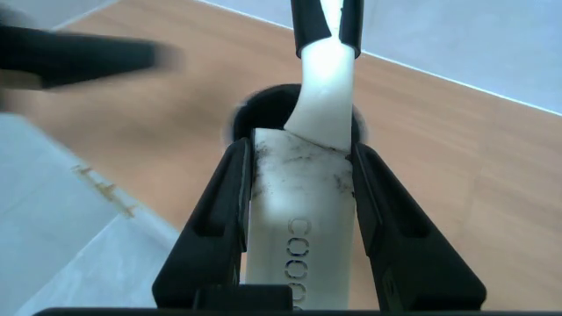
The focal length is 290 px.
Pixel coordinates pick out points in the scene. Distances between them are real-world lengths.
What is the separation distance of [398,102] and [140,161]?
53.0cm

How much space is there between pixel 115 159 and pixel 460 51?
0.728 m

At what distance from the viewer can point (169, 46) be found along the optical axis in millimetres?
788

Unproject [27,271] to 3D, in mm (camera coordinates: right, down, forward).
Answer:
(-908, 417, 1029)

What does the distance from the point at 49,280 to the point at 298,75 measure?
4.182ft

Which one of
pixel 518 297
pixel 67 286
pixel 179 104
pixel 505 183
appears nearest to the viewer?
pixel 518 297

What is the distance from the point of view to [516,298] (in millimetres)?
360

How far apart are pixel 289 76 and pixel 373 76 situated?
0.196 m

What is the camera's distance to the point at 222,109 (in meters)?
0.612

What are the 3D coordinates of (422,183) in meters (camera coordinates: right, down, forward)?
(0.241, 0.044, 0.474)

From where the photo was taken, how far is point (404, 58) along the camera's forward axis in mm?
673

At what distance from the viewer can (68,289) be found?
1171 millimetres

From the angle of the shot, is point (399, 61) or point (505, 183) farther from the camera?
point (399, 61)

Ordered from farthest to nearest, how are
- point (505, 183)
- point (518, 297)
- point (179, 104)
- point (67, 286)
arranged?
point (67, 286), point (179, 104), point (505, 183), point (518, 297)

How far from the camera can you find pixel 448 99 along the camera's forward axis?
23.93 inches

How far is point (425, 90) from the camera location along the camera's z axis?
2.051ft

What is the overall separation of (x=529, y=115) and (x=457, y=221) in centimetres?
32.9

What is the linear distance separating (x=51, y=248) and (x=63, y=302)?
0.241m

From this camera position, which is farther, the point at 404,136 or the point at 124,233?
the point at 124,233

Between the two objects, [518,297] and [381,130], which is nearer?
[518,297]

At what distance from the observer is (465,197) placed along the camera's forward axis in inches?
17.95

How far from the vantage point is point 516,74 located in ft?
1.858

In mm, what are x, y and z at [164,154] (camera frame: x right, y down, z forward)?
(-214, -5, 538)
